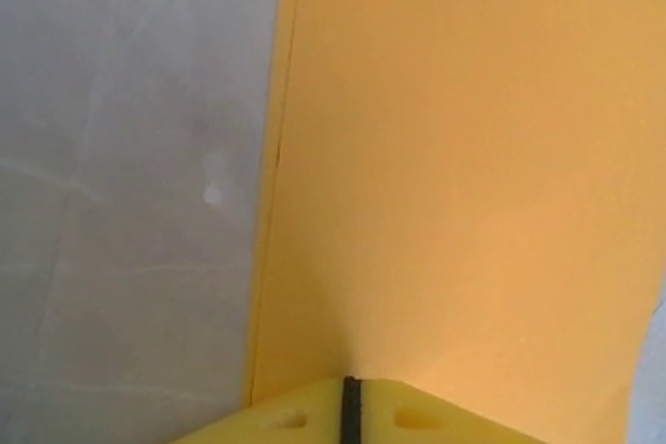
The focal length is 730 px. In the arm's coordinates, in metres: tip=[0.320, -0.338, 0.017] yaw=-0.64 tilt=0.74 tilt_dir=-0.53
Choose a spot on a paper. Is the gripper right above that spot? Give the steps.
Paper: at (501, 70)
Going straight down, the gripper lands at: (339, 412)
Gap right in the picture ≈ 0.027 m
Gap up in the picture ≈ 0.040 m
Picture right, in the arm's axes = (cos(yaw), sin(yaw)) = (cos(-0.64), sin(-0.64)) = (0.802, -0.597)
Picture up, in the arm's axes = (-sin(yaw), cos(yaw)) = (0.597, 0.802)
Move = gap right × picture right + gap up × picture up = 0.027 × (0.802, -0.597) + 0.040 × (0.597, 0.802) = (0.046, 0.016) m
Goal = tip + move = (0.320, -0.338) + (0.046, 0.016) = (0.366, -0.322) m
Length of the move = √(0.046² + 0.016²) = 0.049 m
Lined up (within 0.02 m)? 0.049 ≥ 0.02, so no
